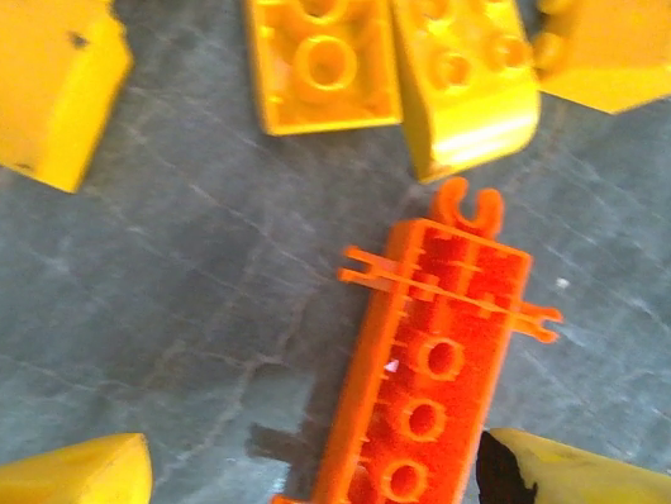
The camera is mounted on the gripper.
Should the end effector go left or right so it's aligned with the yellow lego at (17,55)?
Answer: Left
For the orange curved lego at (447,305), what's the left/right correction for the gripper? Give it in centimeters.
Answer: 3.5 centimeters to the right
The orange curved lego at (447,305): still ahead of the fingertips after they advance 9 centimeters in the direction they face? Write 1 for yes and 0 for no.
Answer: 0
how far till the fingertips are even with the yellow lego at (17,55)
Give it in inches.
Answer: 1.4 inches
